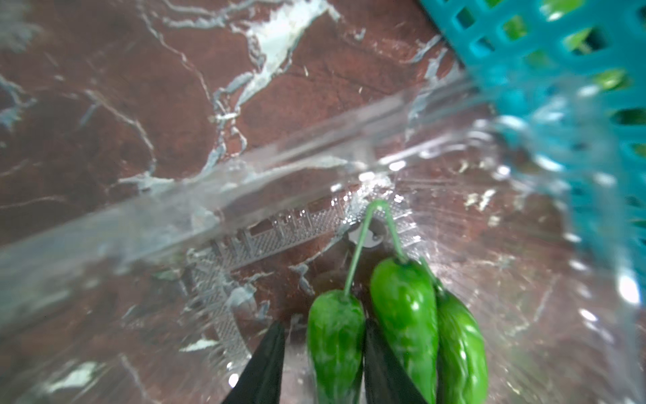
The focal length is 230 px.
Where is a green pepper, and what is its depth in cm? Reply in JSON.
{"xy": [463, 386], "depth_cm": 8.3}
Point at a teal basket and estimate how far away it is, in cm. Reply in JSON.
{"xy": [519, 39], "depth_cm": 7.7}
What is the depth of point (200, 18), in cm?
8.4
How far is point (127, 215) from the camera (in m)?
0.089
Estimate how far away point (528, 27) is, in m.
0.072
